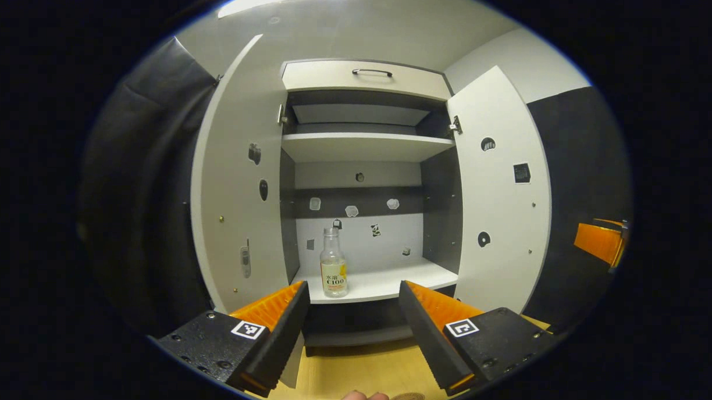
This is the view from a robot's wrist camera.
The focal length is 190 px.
Along the camera's viewing axis, the spot at (342, 84) is 409mm out.
Along the camera's viewing axis, the shelf at (383, 282) is 483mm out.
Along the camera's viewing axis, the spot at (237, 100) is 165mm out.
Along the camera's viewing axis, the spot at (231, 213) is 178mm out.
Along the camera's viewing axis, the spot at (391, 135) is 445mm out.
Along the camera's viewing axis, the spot at (203, 131) is 123mm out.
The distance of the shelf at (383, 282) from the spot at (342, 84) is about 637mm.
The actual distance between the spot at (203, 131) and the spot at (344, 215) is close to 560mm.
